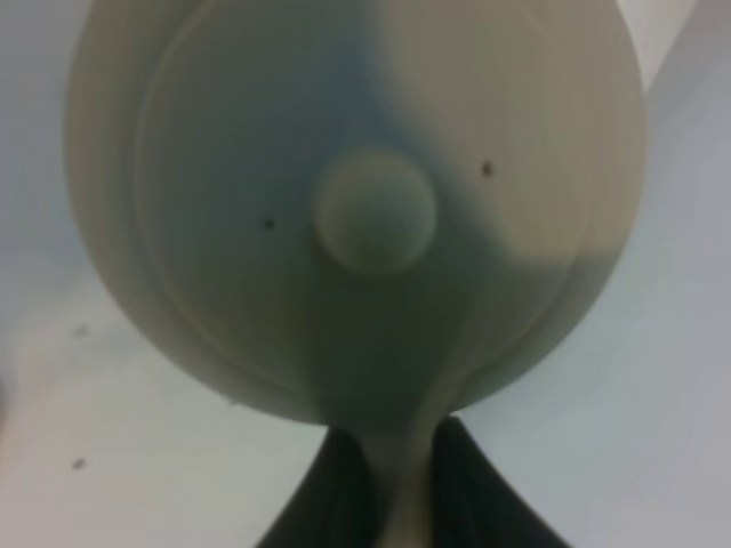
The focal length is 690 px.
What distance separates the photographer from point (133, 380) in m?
0.239

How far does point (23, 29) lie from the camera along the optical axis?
0.487 feet

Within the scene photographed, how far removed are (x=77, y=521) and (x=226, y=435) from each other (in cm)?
6.4

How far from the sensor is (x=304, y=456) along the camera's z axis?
1.122 feet

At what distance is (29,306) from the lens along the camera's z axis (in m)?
0.196

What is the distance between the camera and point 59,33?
0.154 m

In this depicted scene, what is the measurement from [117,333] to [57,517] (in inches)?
3.63

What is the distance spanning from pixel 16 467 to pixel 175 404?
2.19 inches

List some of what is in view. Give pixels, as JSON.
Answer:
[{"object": "brown teapot", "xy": [366, 207]}]

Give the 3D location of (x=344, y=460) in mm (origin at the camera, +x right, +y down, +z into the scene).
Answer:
(-3, 27, 99)

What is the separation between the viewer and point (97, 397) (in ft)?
0.764

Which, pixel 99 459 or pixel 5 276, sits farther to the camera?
pixel 99 459

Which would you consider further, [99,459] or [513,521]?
[99,459]

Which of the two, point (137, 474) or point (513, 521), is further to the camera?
point (137, 474)

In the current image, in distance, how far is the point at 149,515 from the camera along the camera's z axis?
30.3 cm

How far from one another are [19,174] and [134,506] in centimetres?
17.2

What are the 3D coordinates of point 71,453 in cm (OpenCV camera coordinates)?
(-10.3, 6.2, 24.3)

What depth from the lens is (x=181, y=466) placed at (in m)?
0.293
